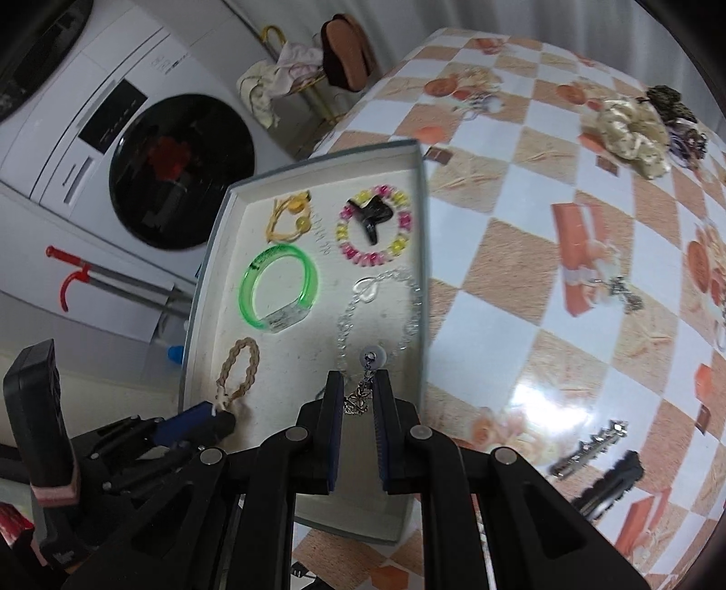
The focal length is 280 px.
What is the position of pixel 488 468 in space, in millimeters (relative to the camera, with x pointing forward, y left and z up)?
(64, -38, -45)

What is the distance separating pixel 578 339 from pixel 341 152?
24.4cm

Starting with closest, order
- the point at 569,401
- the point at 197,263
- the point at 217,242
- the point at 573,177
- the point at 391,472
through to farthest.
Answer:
the point at 391,472 → the point at 569,401 → the point at 573,177 → the point at 217,242 → the point at 197,263

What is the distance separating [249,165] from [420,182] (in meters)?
0.832

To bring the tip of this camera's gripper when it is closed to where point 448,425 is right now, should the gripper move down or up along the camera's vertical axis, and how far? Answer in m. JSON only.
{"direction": "down", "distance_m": 0.039}

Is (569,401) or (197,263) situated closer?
(569,401)

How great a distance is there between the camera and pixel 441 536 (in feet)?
0.132

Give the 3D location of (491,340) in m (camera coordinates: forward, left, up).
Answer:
(0.171, -0.090, -0.020)

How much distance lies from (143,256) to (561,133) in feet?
3.233

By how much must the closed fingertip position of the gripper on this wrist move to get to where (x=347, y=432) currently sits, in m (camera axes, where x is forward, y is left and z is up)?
(0.057, 0.007, -0.051)

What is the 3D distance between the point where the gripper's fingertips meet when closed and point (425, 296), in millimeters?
81

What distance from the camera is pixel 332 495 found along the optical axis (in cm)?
17.6

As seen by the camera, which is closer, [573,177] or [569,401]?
[569,401]

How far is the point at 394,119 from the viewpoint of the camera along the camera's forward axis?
0.260 meters

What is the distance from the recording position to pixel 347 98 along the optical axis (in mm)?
876

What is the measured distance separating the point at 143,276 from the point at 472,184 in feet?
2.978

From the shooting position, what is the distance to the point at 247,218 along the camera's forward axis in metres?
0.289

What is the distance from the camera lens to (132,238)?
60.5cm

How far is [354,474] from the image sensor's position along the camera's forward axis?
17.5 cm

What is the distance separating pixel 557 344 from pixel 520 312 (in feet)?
0.118

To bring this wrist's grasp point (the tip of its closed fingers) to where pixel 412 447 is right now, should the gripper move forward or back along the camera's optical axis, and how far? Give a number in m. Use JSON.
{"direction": "back", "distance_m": 0.057}

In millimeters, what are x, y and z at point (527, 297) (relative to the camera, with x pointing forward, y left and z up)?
(168, -119, 9)

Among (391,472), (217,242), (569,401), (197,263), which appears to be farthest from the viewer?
(197,263)

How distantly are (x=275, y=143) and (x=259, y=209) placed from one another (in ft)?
2.563

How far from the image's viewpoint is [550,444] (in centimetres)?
13.4

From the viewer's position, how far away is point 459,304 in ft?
0.609

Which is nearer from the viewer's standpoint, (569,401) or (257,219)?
(569,401)
